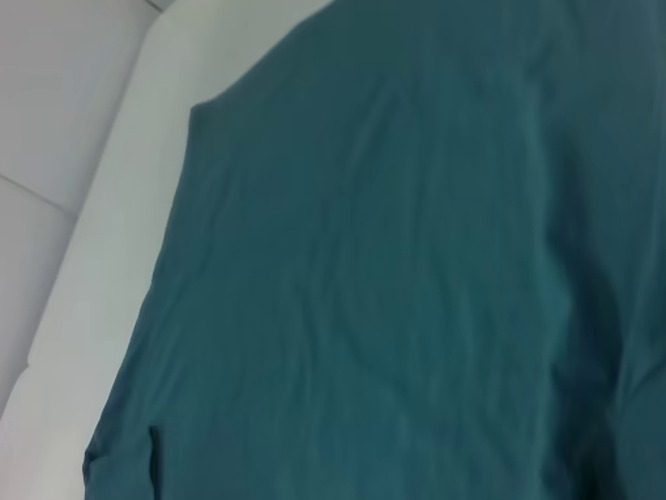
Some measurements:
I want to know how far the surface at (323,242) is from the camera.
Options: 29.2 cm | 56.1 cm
56.1 cm
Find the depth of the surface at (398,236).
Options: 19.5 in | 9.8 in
19.5 in
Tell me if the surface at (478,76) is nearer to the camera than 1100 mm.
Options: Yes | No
Yes
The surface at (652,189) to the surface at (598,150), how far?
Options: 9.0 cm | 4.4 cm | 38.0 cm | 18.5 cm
4.4 cm
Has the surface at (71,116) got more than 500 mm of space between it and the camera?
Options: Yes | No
Yes
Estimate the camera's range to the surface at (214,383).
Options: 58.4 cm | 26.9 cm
58.4 cm
